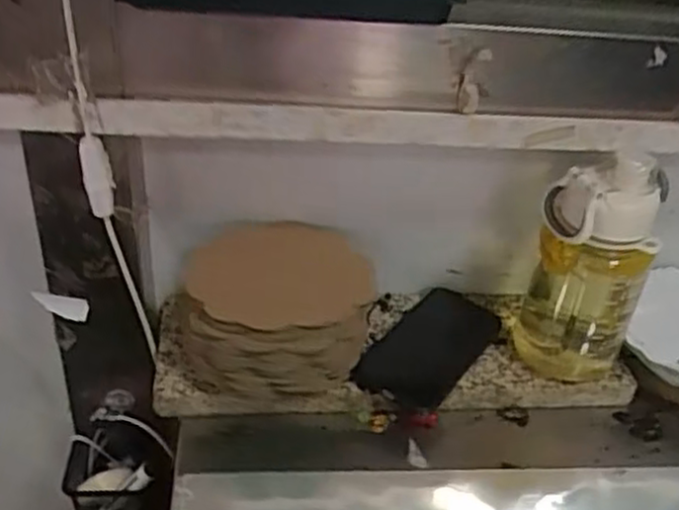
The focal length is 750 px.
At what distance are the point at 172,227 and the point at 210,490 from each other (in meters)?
0.218

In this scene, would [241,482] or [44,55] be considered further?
[241,482]

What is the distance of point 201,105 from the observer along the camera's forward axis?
1.720 feet

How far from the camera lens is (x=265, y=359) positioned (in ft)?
1.776

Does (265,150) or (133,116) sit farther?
(265,150)

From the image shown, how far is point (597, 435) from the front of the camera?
24.54 inches

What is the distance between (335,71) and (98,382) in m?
0.351

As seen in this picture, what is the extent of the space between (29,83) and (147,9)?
0.101 metres

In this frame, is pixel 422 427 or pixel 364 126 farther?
pixel 422 427

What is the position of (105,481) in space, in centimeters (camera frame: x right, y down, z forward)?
(-20.8, 20.2, 67.0)

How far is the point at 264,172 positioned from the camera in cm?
61.3

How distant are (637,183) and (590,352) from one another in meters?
0.152

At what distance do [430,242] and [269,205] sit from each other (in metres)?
0.154

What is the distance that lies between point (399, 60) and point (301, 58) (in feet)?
0.226

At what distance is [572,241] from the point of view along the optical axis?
0.569m

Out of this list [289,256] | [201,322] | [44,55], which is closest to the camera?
[44,55]

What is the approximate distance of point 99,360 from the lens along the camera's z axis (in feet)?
2.145

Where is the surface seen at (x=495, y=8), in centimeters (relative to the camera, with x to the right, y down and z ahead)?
(11.1, -17.6, 53.5)

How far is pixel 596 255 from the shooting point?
0.569 meters

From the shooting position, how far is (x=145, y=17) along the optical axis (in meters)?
0.481

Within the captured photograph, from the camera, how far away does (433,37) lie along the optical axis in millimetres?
520

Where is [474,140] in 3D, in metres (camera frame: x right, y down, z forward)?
(0.101, -0.085, 0.557)

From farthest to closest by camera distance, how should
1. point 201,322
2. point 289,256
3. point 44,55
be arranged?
point 289,256 > point 201,322 > point 44,55
